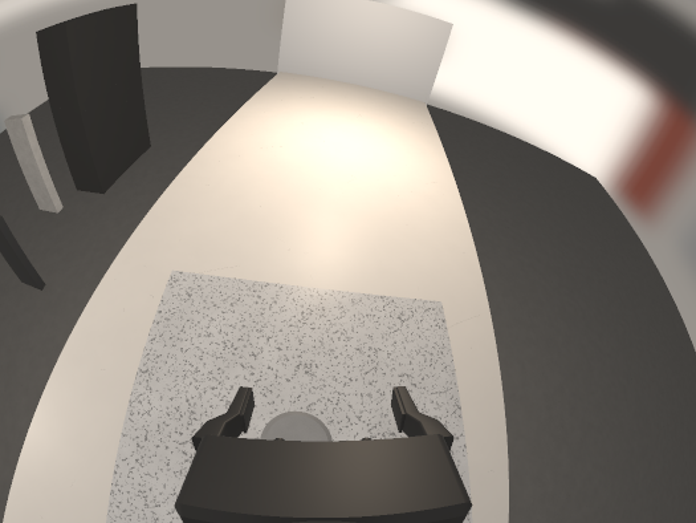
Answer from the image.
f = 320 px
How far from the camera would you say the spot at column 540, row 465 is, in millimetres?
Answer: It's roughly 1131 millimetres from the lens.
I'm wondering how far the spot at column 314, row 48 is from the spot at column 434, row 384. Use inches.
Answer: Looks like 49 inches.
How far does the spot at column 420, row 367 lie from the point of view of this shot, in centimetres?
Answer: Depth: 41 centimetres.
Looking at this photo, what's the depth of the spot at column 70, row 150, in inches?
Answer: Somewhere near 56 inches.
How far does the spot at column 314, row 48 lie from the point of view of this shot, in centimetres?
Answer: Roughly 108 centimetres from the viewpoint.
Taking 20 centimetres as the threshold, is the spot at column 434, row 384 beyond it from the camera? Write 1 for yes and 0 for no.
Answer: 1
